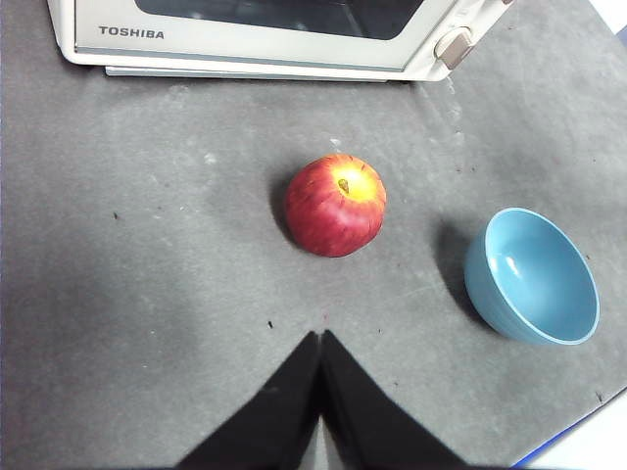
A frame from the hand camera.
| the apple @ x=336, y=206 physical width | 8cm |
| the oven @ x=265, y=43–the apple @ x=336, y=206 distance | 15cm |
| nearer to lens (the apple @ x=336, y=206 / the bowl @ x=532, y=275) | the apple |
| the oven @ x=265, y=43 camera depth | 35cm |
